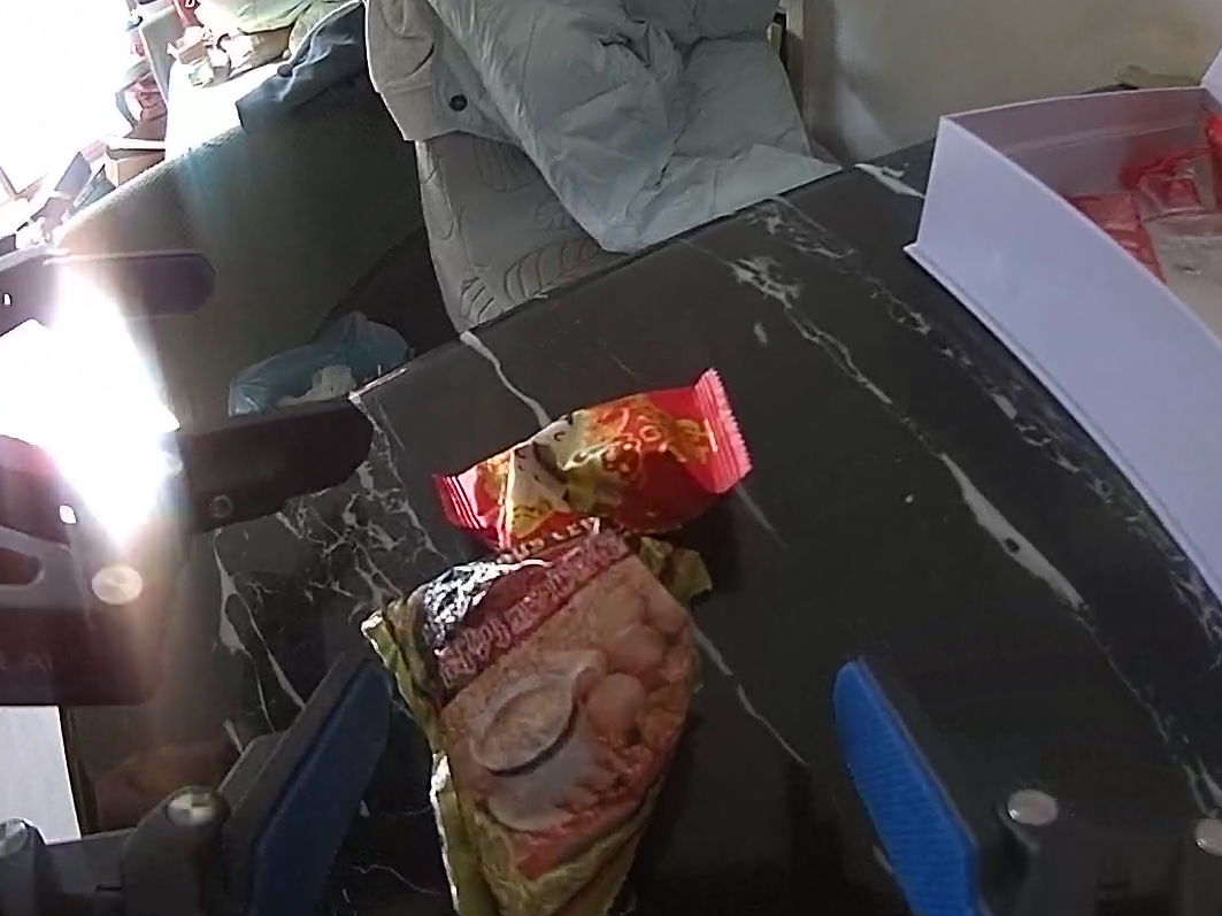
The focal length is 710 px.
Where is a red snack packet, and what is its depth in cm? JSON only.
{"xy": [617, 467], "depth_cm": 16.8}
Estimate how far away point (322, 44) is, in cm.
71.4
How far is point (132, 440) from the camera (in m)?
0.095
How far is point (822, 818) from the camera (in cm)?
13.8
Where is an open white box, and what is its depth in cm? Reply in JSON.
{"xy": [1192, 415], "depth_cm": 14.2}
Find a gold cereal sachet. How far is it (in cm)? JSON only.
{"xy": [560, 748], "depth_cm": 10.6}
